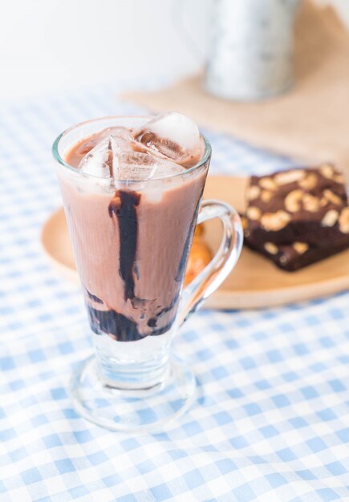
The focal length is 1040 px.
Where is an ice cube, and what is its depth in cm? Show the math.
Location: (172, 138)
Edge pixels: (142, 126), (203, 150)
Size in pixels = √((203 - 142)² + (150 - 126)²) = 66 px
True size ≈ 3.1 cm
Distance = focal length · true size / size in pixels = 1040 · 3.1 / 66 = 48.8 cm
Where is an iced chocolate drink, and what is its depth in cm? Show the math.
Location: (137, 259)
Edge pixels: (137, 430), (140, 117)
Size in pixels = √((140 - 137)² + (430 - 117)²) = 313 px
True size ≈ 14.8 cm
Distance = focal length · true size / size in pixels = 1040 · 14.8 / 313 = 49.2 cm
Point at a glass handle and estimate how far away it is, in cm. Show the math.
Location: (217, 261)
Edge pixels: (179, 325), (232, 208)
Size in pixels = √((232 - 179)² + (325 - 208)²) = 128 px
True size ≈ 6.7 cm
Distance = focal length · true size / size in pixels = 1040 · 6.7 / 128 = 54.4 cm
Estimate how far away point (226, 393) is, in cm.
53.5
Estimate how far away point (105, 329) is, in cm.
51.1
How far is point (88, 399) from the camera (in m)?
0.525
